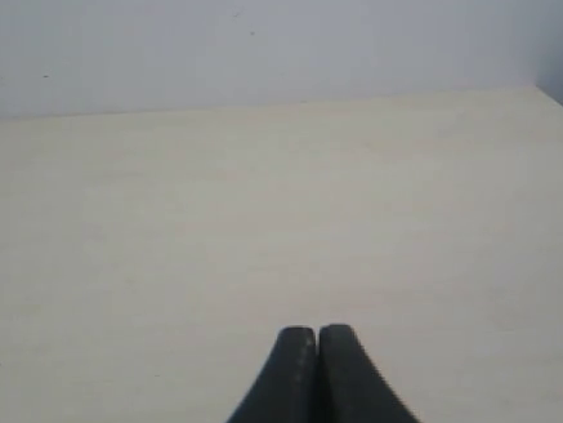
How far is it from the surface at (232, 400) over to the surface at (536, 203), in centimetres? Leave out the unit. 32.1
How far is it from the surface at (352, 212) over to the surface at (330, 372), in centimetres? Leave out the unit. 42.7
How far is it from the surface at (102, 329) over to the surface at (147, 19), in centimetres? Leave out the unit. 35.4
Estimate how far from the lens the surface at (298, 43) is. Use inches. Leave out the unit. 26.6
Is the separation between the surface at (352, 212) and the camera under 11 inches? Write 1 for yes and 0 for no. 0
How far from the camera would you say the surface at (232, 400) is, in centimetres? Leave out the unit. 35.8
